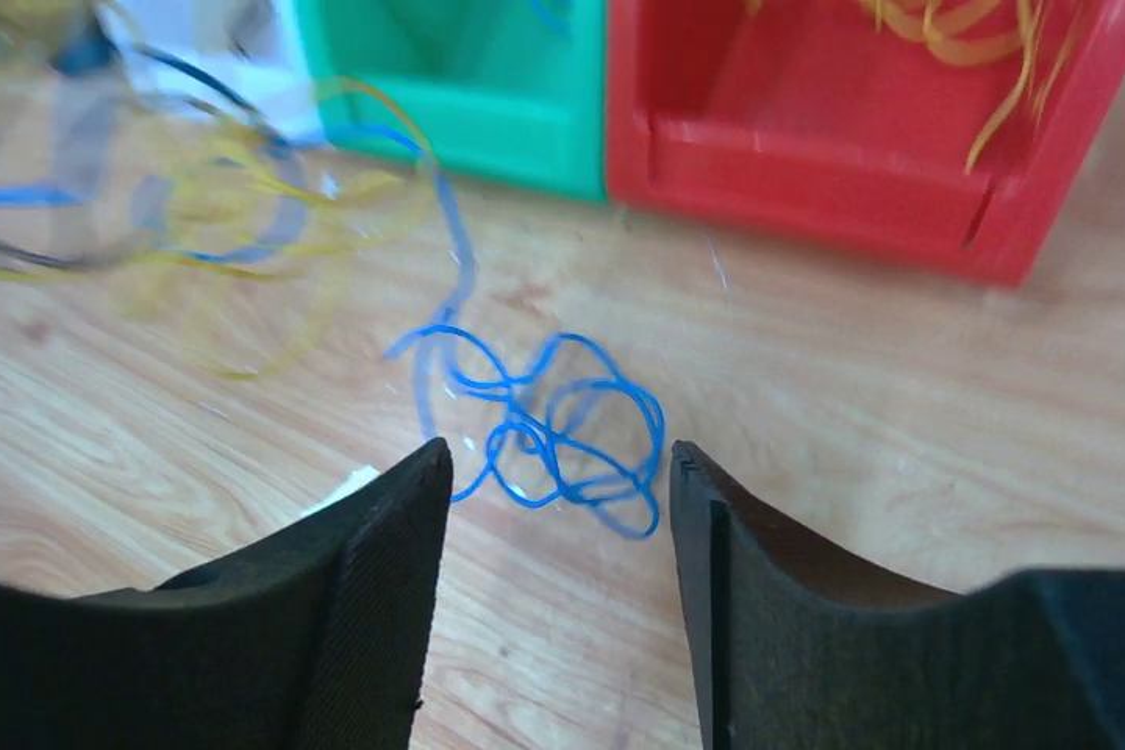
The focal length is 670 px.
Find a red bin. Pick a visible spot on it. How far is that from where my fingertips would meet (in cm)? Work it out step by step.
Where the fingertips would meet: pixel (562, 459), depth ≈ 14.9 cm
Red bin: pixel (822, 121), depth ≈ 22.8 cm
Forward = object depth − fingertip depth = 22.8 − 14.9 = 7.9 cm
Right of the fingertips ≈ 8.6 cm
Down from the fingertips ≈ -10.5 cm
Distance = √(forward² + right² + down²) = √(7.9² + 8.6² + (-10.5)²) = 15.7 cm
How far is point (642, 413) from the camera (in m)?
0.222
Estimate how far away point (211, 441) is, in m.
0.276
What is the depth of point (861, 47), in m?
0.231
